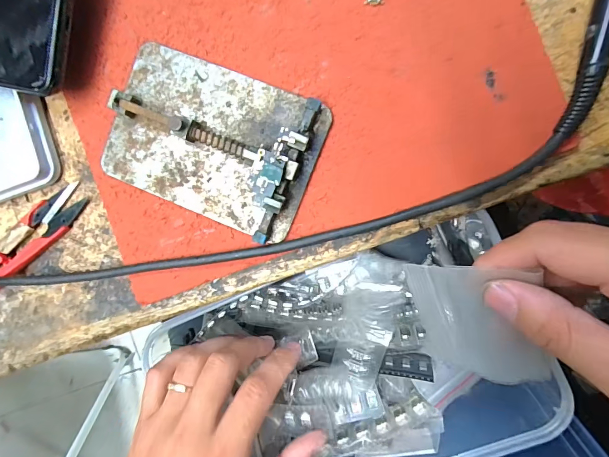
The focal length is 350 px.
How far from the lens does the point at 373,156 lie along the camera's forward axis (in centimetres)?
19.2

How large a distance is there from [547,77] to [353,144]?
0.337ft

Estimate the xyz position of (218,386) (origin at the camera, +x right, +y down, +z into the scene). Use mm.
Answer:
(-53, 98, 219)

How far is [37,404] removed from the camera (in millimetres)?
1033

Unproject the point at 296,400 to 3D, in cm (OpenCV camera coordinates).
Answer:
(-0.6, 12.3, 25.2)

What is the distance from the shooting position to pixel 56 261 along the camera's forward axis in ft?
0.72

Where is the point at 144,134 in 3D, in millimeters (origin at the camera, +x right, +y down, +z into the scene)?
(-92, -54, 202)

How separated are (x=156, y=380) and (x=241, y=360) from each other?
2.21 inches

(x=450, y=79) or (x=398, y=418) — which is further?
(x=398, y=418)

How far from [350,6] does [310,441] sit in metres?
0.27

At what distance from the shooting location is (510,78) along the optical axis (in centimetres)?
18.1

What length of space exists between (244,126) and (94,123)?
9.1 cm

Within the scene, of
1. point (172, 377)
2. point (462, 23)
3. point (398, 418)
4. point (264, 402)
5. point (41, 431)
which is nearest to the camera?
point (462, 23)

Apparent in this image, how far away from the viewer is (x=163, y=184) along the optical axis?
0.662ft

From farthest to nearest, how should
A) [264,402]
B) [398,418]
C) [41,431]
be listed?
[41,431], [398,418], [264,402]

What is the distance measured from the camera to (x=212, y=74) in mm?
195

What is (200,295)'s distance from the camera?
212mm

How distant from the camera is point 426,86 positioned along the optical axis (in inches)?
7.29

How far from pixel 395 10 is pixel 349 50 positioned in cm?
3.1

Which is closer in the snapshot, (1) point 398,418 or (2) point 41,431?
(1) point 398,418

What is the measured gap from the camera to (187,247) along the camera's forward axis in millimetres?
205

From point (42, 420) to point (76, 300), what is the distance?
45.93 inches

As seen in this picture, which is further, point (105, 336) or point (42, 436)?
point (42, 436)
